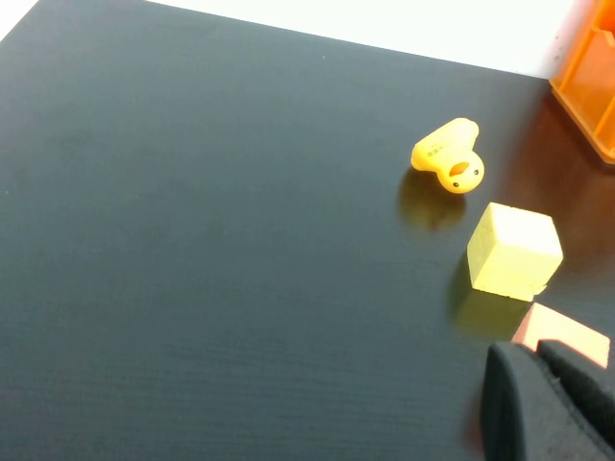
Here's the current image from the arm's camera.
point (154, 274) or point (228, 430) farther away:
point (154, 274)
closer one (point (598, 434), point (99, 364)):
point (598, 434)
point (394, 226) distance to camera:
35.2 centimeters
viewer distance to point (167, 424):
22.8 centimeters
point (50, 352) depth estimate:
24.2 centimeters
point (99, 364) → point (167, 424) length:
4.0 centimeters
